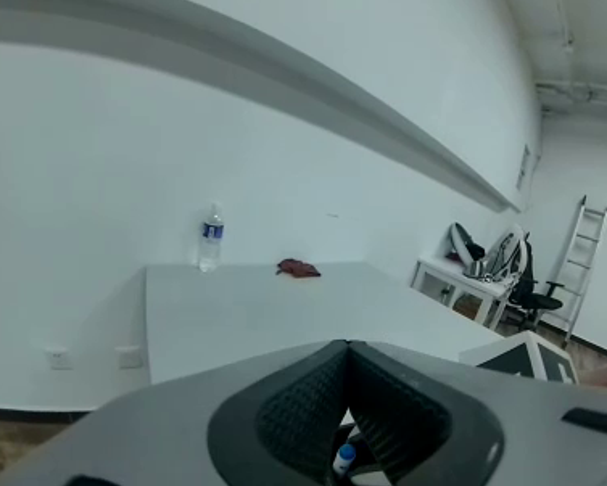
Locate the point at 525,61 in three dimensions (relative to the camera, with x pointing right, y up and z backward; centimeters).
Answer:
(219.3, 183.8, -145.3)

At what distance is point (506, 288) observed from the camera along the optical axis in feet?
3.87

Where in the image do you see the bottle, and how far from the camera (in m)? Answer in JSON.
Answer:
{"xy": [211, 238], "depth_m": 0.726}

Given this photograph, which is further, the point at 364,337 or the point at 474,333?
the point at 474,333

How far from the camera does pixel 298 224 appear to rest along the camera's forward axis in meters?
0.91

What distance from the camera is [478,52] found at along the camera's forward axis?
3.115 feet

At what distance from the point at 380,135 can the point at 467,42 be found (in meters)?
0.81

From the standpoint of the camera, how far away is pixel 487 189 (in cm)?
177.0

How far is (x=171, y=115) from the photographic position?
1.835 ft

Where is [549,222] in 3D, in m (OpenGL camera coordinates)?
(3.528, 0.239, -2.458)

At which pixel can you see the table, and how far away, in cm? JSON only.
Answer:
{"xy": [240, 306], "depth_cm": 62.4}

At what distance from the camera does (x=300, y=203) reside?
0.88 metres

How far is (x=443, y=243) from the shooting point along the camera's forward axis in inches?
64.62

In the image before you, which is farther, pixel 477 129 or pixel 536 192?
pixel 536 192

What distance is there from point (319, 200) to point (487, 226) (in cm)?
218.7

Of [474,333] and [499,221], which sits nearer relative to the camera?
[474,333]

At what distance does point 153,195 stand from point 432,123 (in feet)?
3.58

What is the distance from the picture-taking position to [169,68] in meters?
0.50

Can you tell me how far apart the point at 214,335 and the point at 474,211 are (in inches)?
84.56
